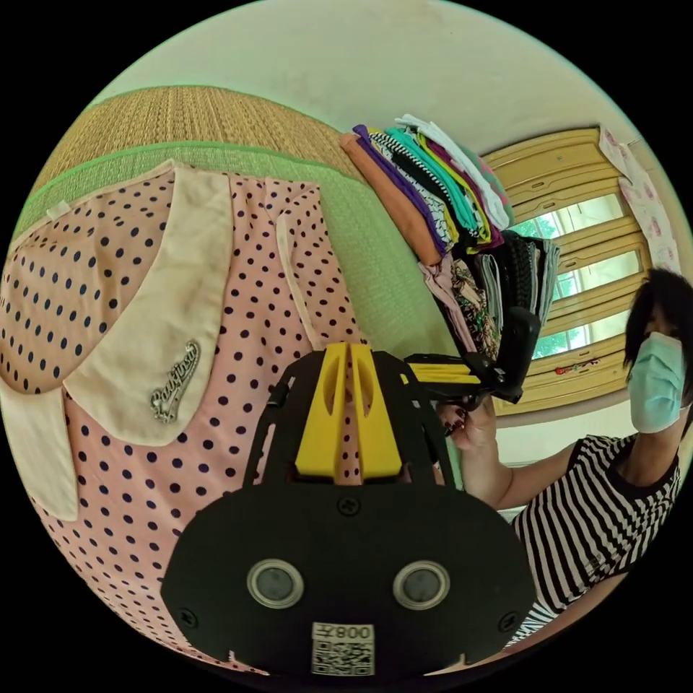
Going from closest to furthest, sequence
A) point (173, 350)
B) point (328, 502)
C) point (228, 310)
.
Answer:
1. point (328, 502)
2. point (173, 350)
3. point (228, 310)

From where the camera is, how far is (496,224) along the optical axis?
0.469 m

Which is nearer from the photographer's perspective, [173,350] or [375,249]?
[173,350]

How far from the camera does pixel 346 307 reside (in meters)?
0.324

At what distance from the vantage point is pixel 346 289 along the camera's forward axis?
33.3 cm

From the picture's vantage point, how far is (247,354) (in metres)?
0.209

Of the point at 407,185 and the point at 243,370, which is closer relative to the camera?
the point at 243,370

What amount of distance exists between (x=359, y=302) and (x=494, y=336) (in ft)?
3.078

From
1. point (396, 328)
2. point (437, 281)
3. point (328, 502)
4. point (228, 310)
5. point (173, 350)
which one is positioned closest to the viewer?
point (328, 502)

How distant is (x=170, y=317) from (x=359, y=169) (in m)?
0.756

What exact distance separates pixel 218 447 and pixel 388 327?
1.178ft

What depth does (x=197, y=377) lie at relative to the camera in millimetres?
166

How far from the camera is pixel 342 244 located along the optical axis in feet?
1.212

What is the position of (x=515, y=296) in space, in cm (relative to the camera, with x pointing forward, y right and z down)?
(103.7, 109.8, -37.0)

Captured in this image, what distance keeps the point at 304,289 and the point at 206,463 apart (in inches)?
9.67

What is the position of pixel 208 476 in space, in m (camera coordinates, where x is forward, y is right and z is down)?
(0.150, -0.138, 0.121)

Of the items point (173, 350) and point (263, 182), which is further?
point (263, 182)

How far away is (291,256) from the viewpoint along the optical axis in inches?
10.48

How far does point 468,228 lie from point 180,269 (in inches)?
28.99

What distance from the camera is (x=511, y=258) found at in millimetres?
979

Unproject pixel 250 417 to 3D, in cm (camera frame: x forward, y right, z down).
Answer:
(19.7, -10.5, 6.9)

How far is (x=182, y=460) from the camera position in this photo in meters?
0.138

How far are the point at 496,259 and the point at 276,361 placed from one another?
1.487 metres
